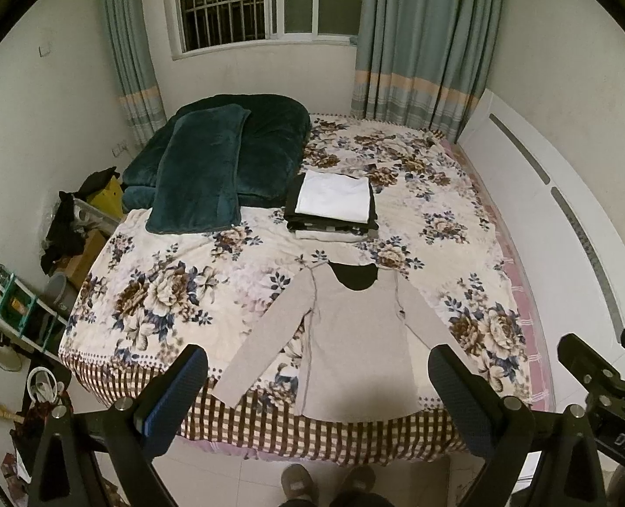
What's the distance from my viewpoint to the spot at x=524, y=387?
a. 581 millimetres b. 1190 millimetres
a
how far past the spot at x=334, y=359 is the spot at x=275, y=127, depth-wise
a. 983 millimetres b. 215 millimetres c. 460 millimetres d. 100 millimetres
c
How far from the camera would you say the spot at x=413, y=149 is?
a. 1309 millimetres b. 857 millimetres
a
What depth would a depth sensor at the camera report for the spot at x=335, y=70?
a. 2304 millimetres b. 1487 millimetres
b
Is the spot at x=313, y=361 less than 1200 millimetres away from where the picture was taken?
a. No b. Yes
b
